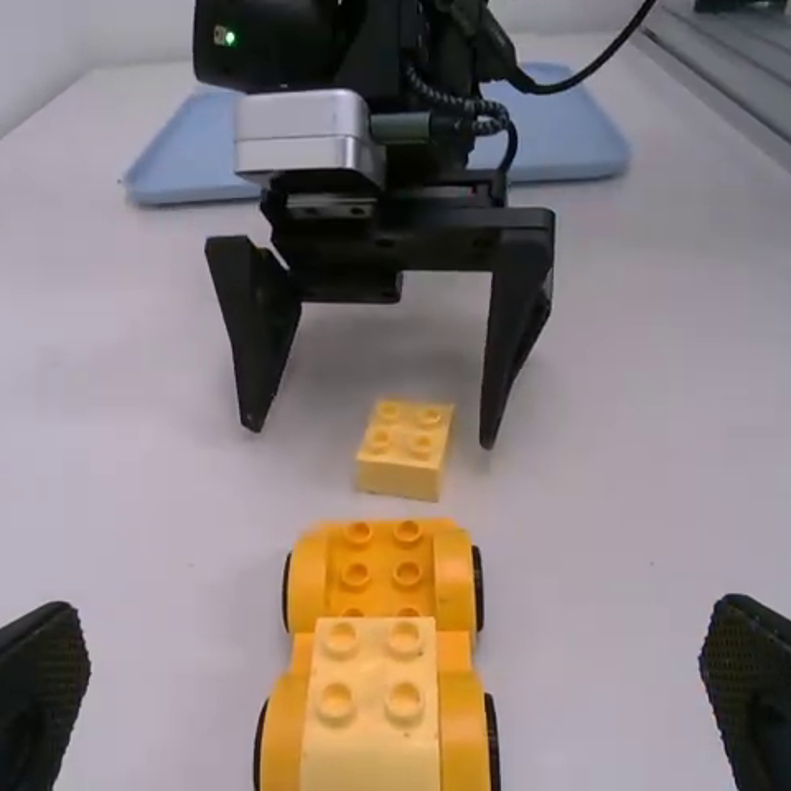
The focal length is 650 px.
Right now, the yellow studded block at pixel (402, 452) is 150 millimeters from the gripper tips.
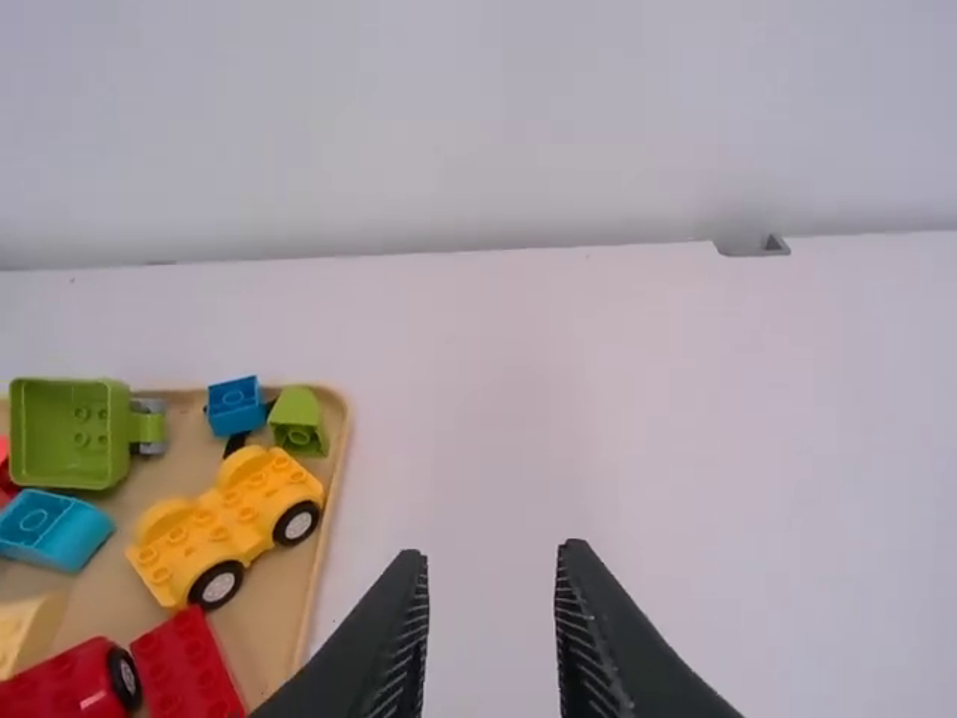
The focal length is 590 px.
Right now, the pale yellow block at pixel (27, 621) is 306 millimeters from the gripper tips.
